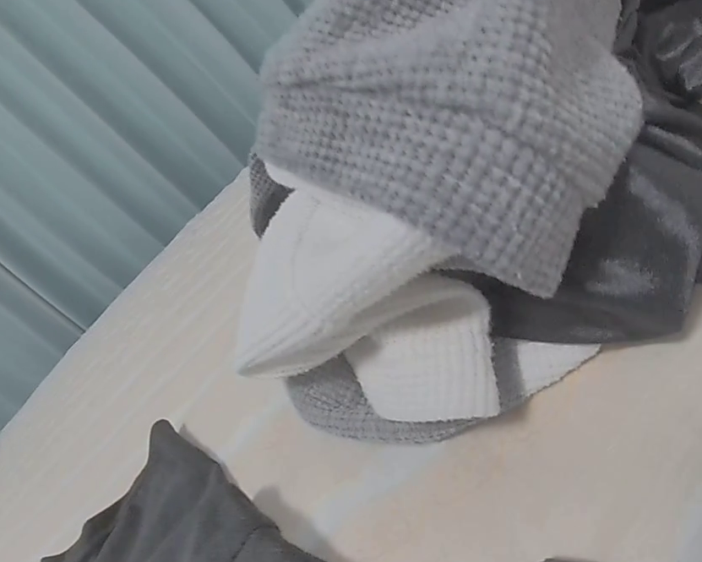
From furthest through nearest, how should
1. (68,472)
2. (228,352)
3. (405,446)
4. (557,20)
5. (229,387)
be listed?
(68,472) > (228,352) > (229,387) > (405,446) > (557,20)

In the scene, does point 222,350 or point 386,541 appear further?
point 222,350

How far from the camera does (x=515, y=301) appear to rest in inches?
4.40

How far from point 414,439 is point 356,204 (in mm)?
73

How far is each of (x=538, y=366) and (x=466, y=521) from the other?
47 mm

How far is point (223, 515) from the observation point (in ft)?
0.45

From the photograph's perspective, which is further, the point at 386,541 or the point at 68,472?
the point at 68,472

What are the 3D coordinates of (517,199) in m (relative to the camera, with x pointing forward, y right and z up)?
(0.078, 0.030, 0.015)

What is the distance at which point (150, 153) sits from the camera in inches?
48.61

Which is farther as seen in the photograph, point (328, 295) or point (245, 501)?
point (245, 501)

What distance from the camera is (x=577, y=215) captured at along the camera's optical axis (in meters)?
0.08

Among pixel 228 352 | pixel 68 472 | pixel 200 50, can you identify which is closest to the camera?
pixel 228 352

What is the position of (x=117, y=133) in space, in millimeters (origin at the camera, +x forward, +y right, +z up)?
(1187, -678, 456)

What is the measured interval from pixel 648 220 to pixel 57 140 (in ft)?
4.82

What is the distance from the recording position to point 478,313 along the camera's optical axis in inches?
4.33

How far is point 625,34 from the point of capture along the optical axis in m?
0.14

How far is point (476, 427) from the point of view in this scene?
0.12 m

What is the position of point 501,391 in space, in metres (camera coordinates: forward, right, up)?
(0.114, 0.041, -0.029)

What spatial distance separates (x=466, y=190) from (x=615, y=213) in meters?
0.04

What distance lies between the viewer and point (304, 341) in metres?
0.12

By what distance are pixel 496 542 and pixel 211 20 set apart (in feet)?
4.61

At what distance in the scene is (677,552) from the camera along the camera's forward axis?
0.07 metres

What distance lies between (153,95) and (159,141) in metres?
0.14
